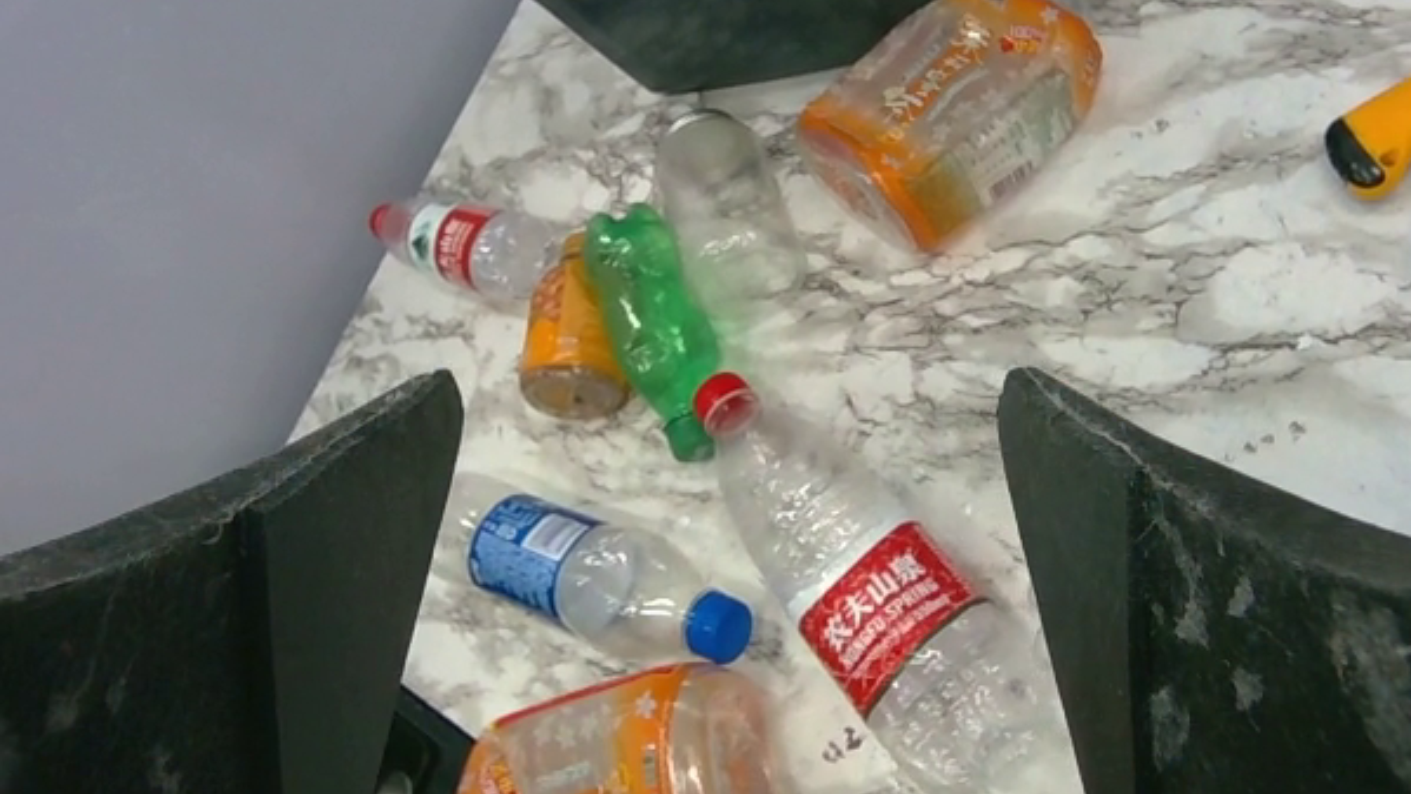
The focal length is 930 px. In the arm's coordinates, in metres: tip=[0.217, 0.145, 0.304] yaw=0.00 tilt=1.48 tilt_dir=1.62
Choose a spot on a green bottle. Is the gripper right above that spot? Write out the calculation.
Green bottle: pixel (663, 335)
Where the gripper would land: (1155, 682)
Error right in the image ≈ -0.209 m
Error up in the image ≈ 0.198 m
Image right, in the arm's axes = (cos(yaw), sin(yaw)) = (cos(0.00), sin(0.00)) = (1.000, 0.000)
Image up, in the arm's axes = (-sin(yaw), cos(yaw)) = (0.000, 1.000)
Move = error right × image right + error up × image up = -0.209 × (1.000, 0.000) + 0.198 × (0.000, 1.000) = (-0.209, 0.198) m
New position = tip + move = (0.217, 0.145) + (-0.209, 0.198) = (0.008, 0.343) m
Length of the move = √((-0.209)² + 0.198²) = 0.288 m
Lined up (within 0.02 m)? 0.288 ≥ 0.02, so no
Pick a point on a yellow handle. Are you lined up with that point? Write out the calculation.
Yellow handle: pixel (1383, 135)
Where the gripper would land: (1155, 682)
Error right in the image ≈ 0.145 m
Error up in the image ≈ 0.189 m
Image right, in the arm's axes = (cos(yaw), sin(yaw)) = (cos(0.00), sin(0.00)) = (1.000, 0.000)
Image up, in the arm's axes = (-sin(yaw), cos(yaw)) = (0.000, 1.000)
Move = error right × image right + error up × image up = 0.145 × (1.000, 0.000) + 0.189 × (0.000, 1.000) = (0.145, 0.189) m
New position = tip + move = (0.217, 0.145) + (0.145, 0.189) = (0.362, 0.334) m
Length of the move = √(0.145² + 0.189²) = 0.238 m
Lined up (within 0.02 m)? 0.238 ≥ 0.02, so no
